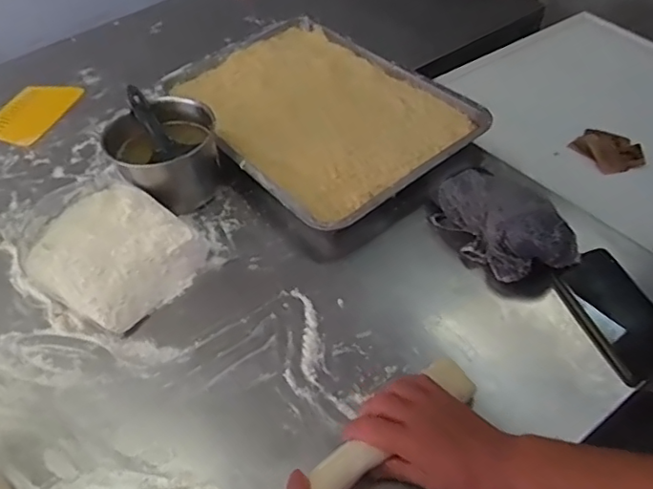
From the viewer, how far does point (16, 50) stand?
2073 mm

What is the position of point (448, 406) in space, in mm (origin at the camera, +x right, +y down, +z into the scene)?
(118, 157, 577)

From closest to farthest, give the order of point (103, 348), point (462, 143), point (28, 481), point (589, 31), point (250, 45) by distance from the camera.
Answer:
point (28, 481), point (103, 348), point (462, 143), point (589, 31), point (250, 45)

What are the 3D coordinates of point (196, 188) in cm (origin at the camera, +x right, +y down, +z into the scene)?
(-19.1, -8.2, 86.9)

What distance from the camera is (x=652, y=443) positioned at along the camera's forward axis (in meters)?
0.707

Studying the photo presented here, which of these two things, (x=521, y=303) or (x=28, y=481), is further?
(x=521, y=303)

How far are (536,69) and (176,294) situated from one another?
741mm

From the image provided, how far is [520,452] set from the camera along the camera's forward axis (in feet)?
1.714

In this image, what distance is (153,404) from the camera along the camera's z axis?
662 mm

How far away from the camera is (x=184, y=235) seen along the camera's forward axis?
0.772 metres

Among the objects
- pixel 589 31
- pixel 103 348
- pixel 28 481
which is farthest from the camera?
pixel 589 31

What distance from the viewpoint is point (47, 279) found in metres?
0.726

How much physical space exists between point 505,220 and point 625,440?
302 millimetres

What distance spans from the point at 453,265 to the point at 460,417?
248 mm

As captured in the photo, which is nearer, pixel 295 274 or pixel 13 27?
pixel 295 274

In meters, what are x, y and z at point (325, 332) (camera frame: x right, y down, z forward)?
(-0.002, 0.104, 0.702)

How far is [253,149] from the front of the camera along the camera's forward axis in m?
0.941

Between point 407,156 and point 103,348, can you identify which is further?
point 407,156

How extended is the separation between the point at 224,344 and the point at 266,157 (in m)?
0.324

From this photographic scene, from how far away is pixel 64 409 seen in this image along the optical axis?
0.663 meters

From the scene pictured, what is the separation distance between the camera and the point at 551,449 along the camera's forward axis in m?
0.526

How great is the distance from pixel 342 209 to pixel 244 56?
0.412m

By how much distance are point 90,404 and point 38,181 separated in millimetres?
428
